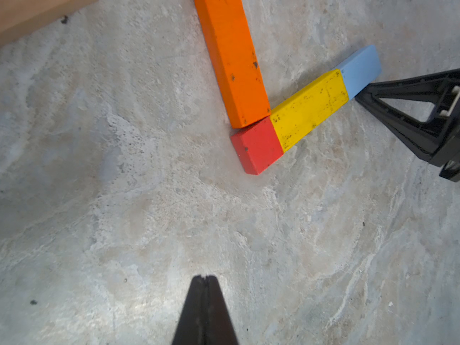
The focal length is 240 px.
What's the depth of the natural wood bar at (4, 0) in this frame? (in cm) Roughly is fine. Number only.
11

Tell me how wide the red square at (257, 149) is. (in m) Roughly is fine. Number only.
0.03

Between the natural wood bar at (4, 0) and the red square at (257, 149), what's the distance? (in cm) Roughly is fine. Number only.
16

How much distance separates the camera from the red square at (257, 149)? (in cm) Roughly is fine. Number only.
17

